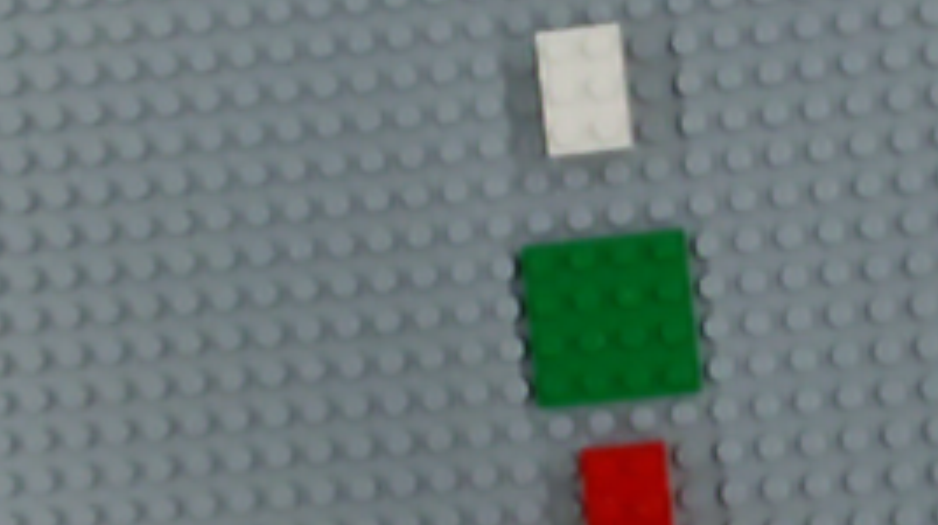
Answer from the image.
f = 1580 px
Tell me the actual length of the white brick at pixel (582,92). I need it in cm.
2.4 centimeters
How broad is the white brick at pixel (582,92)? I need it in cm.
1.6 centimeters
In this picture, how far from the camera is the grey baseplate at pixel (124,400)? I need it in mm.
311 millimeters
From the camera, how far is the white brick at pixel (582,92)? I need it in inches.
11.7 inches
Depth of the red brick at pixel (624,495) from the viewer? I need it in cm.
29.3 centimeters
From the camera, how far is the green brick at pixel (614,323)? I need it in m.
0.300 meters
